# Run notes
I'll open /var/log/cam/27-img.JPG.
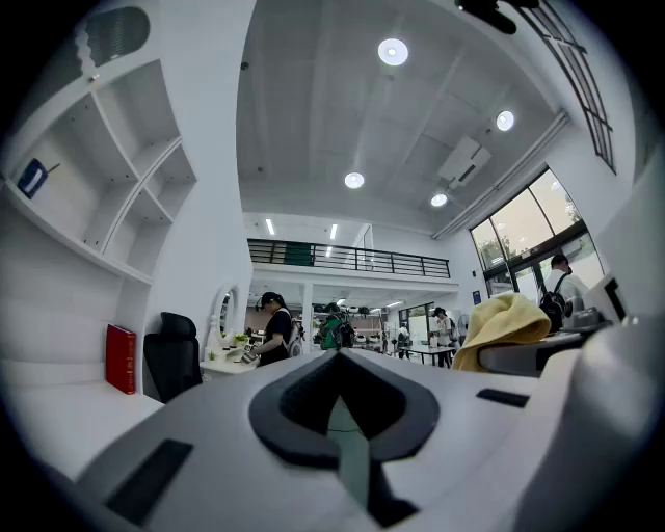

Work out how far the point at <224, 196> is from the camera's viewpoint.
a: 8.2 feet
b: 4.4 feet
b
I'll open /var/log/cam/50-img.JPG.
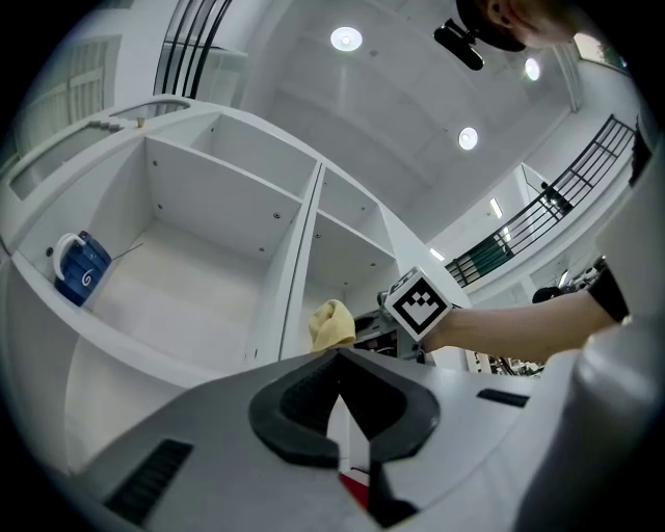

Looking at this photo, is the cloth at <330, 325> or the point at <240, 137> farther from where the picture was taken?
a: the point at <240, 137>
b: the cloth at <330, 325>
a
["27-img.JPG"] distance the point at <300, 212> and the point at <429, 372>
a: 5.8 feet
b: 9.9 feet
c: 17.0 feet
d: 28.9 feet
c
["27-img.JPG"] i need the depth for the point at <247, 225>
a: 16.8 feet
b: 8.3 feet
a
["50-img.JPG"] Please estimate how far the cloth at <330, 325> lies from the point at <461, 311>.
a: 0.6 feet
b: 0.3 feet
a
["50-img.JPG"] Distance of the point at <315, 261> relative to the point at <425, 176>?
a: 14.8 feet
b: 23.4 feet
a
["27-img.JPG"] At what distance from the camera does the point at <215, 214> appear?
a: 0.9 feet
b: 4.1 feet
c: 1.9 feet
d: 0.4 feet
b
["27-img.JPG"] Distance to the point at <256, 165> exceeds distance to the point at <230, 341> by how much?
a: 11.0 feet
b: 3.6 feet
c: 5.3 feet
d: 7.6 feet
d
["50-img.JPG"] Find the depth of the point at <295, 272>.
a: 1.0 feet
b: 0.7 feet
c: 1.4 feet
b
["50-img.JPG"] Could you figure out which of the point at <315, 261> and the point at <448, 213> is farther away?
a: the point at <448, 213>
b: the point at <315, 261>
a
